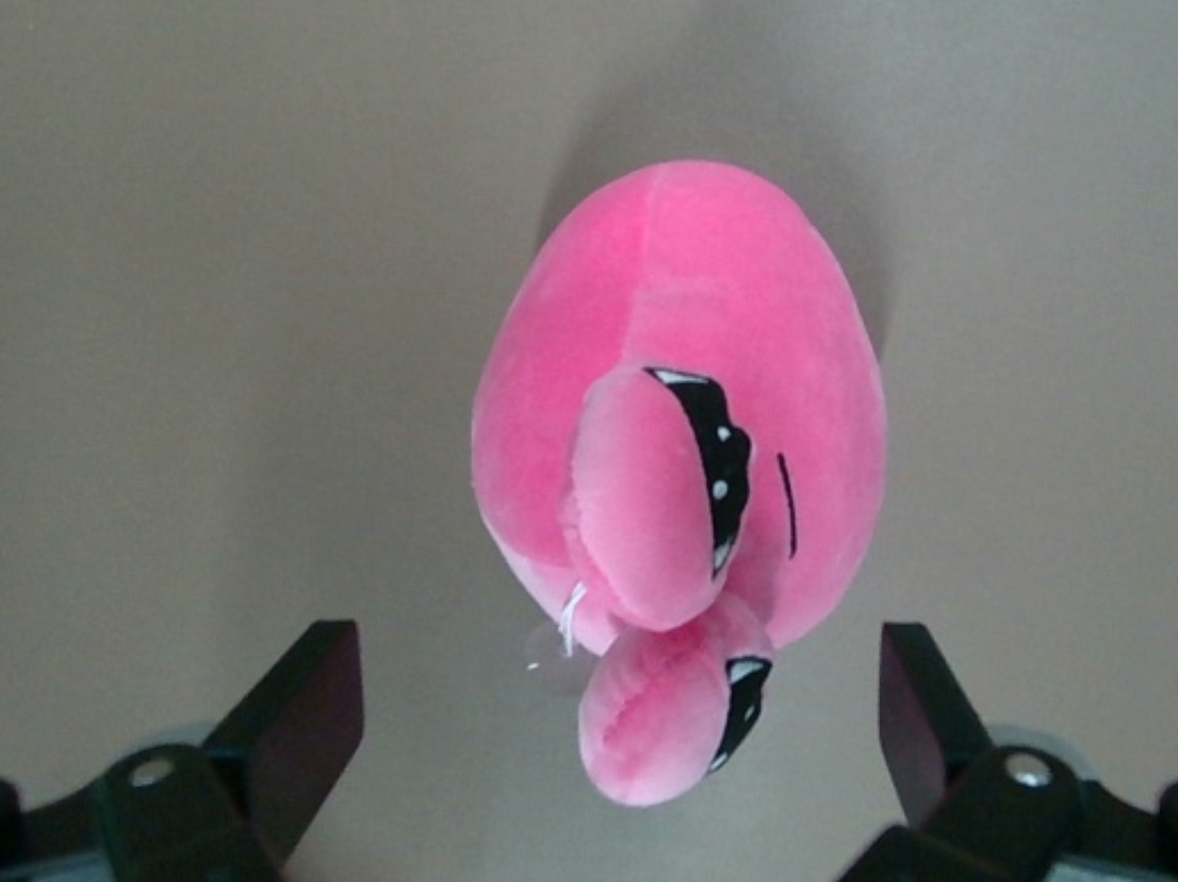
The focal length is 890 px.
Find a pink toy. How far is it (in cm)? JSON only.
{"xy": [680, 427], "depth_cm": 20.0}
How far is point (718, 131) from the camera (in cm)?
36.3
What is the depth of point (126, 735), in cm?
46.8
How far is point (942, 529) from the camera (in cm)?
38.7
